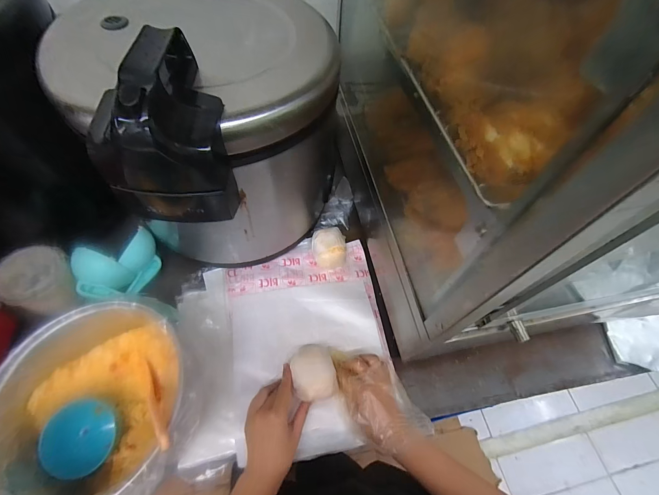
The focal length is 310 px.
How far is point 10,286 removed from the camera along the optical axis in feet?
1.56

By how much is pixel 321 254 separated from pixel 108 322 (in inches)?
14.15

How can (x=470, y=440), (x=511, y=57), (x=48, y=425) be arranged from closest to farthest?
(x=511, y=57) < (x=48, y=425) < (x=470, y=440)

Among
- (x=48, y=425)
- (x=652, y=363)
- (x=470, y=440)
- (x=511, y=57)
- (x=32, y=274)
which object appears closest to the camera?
(x=511, y=57)

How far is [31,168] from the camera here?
0.50m

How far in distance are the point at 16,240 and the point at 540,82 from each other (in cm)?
78.3

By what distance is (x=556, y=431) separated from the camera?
4.128 feet

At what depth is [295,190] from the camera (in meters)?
0.53

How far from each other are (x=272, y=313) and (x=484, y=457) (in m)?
1.16

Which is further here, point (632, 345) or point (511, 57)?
point (632, 345)

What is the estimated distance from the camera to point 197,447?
44.3cm

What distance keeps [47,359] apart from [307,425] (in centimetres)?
37.7

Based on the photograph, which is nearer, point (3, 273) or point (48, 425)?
point (48, 425)

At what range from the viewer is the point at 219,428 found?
1.511 ft

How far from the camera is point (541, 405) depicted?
4.217 ft

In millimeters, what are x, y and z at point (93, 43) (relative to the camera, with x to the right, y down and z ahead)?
(-281, -243, 366)

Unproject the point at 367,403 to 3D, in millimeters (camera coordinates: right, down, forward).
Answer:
(53, 220, 434)

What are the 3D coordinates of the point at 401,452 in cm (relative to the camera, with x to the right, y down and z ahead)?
(9.6, 27.3, 40.9)

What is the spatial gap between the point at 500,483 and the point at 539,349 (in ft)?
3.03

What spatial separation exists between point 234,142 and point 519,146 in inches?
10.81

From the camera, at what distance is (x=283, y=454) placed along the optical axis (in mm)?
403

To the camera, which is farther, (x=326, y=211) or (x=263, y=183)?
(x=326, y=211)

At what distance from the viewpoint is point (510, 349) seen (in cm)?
55.4
